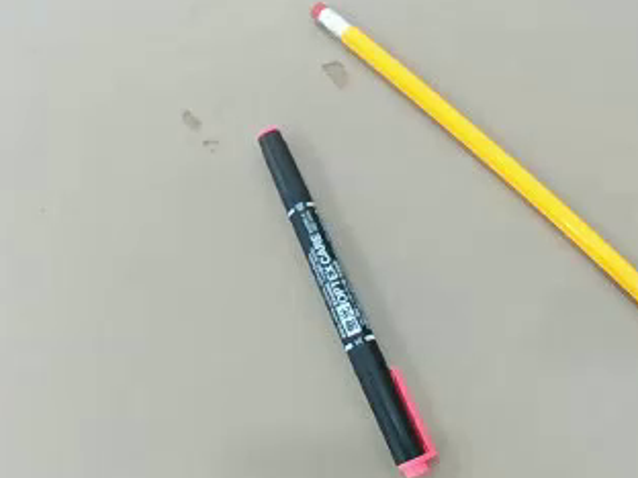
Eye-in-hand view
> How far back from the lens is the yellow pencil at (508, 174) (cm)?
25.0 centimetres.
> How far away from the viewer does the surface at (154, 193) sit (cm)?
28.4 centimetres.
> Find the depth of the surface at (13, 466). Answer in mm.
271 millimetres.
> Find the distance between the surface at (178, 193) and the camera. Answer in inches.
11.1 inches.
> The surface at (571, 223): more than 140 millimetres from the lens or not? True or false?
True.
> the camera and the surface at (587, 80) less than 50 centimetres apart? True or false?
True.
